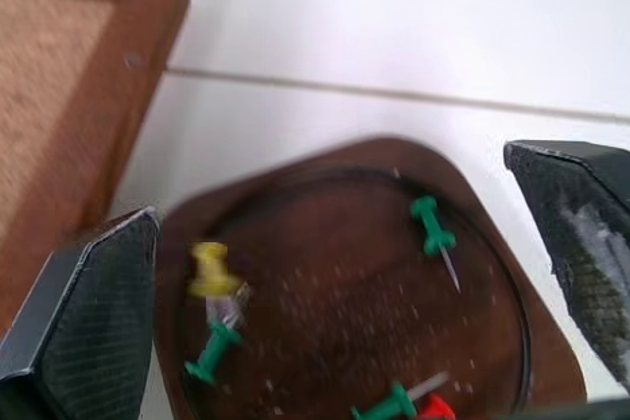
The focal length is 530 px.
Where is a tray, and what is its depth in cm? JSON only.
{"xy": [539, 353], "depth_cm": 15.0}
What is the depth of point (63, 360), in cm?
6.5
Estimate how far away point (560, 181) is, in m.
0.082
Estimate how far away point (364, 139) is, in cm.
18.2
